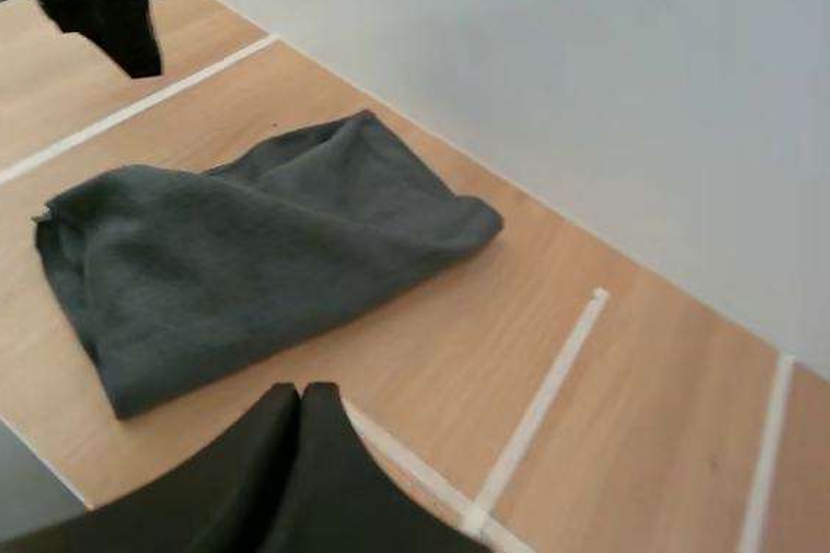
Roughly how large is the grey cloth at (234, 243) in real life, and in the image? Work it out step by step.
Actual size ≈ 34.5 cm
Endpoints: (68, 317), (421, 161)
Size in pixels = √((421 − 68)² + (317 − 161)²) = 386 px
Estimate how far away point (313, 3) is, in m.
0.57
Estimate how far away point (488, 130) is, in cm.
54.0
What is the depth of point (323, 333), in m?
0.44
